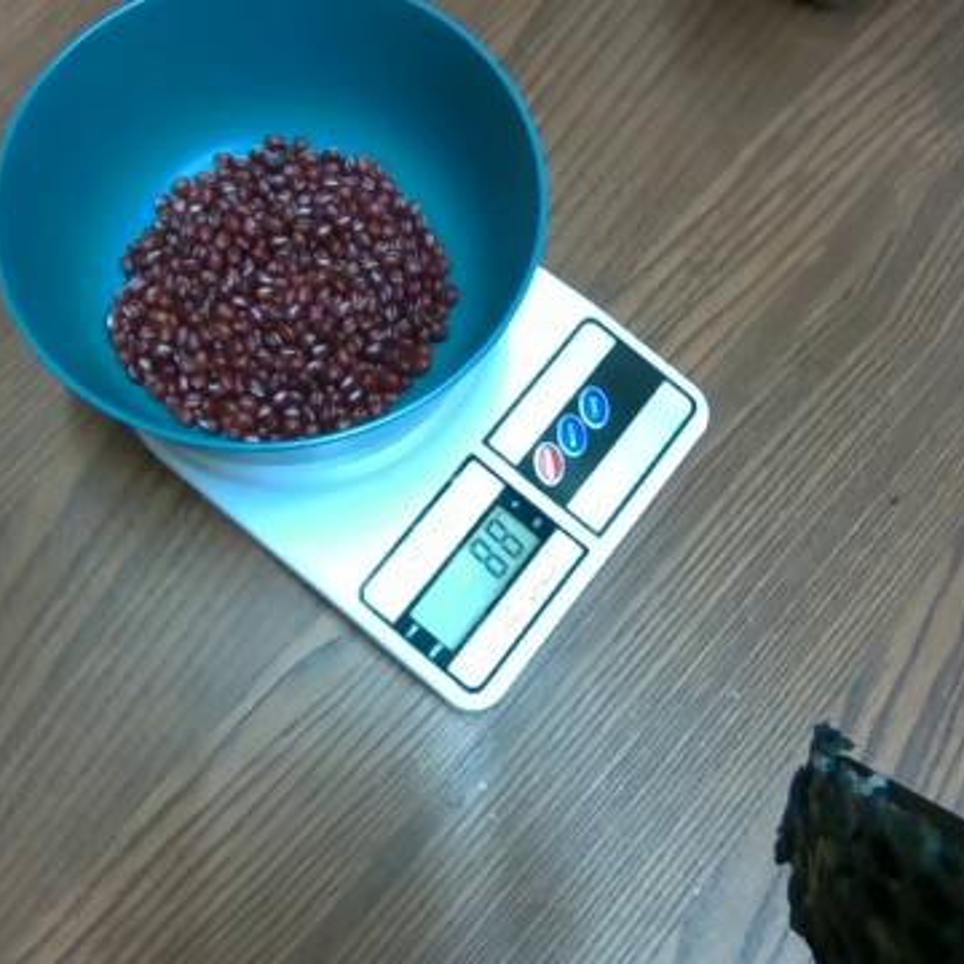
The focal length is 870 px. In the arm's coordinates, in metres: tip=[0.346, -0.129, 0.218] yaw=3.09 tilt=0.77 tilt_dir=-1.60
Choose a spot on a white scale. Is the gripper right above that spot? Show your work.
White scale: pixel (448, 520)
Where the gripper would land: (393, 775)
Gap right in the image ≈ 0.019 m
Gap up in the image ≈ 0.087 m
Image right, in the arm's axes = (cos(yaw), sin(yaw)) = (cos(3.09), sin(3.09)) = (-0.999, 0.052)
Image up, in the arm's axes = (-sin(yaw), cos(yaw)) = (-0.052, -0.999)
Move = gap right · image right + gap up · image up = 0.019 · (-0.999, 0.052) + 0.087 · (-0.052, -0.999) = (-0.024, -0.086) m
Target = tip + move = (0.346, -0.129) + (-0.024, -0.086) = (0.322, -0.215) m
Distance to move = √((-0.024)² + (-0.086)²) = 0.089 m
Lined up (within 0.02 m)? 0.089 ≥ 0.02, so no
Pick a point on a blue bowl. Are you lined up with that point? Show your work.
Blue bowl: pixel (199, 76)
Where the gripper would land: (393, 775)
Gap right in the image ≈ -0.070 m
Gap up in the image ≈ 0.233 m
Image right, in the arm's axes = (cos(yaw), sin(yaw)) = (cos(3.09), sin(3.09)) = (-0.999, 0.052)
Image up, in the arm's axes = (-sin(yaw), cos(yaw)) = (-0.052, -0.999)
Move = gap right · image right + gap up · image up = -0.070 · (-0.999, 0.052) + 0.233 · (-0.052, -0.999) = (0.058, -0.236) m
Target = tip + move = (0.346, -0.129) + (0.058, -0.236) = (0.404, -0.365) m
Distance to move = √(0.058² + (-0.236)²) = 0.243 m
Lined up (within 0.02 m)? 0.243 ≥ 0.02, so no
